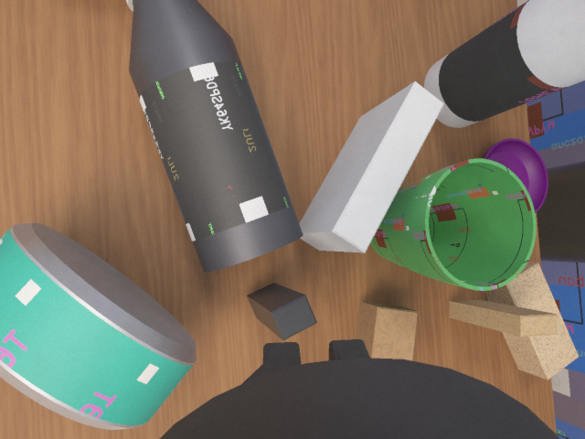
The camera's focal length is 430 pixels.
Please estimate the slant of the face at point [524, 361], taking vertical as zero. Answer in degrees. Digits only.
0

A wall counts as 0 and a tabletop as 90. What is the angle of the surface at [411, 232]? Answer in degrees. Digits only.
5

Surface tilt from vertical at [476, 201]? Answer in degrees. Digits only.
7

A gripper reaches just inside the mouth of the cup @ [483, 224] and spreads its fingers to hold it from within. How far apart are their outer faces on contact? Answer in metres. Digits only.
0.053

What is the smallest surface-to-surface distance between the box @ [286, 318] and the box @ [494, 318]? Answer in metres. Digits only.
0.103

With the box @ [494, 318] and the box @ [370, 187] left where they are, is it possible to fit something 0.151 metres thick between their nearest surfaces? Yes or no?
No

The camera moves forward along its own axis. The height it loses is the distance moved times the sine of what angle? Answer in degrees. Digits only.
74

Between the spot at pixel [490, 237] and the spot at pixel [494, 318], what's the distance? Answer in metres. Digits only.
0.045

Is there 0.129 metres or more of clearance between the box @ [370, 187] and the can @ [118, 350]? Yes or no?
No

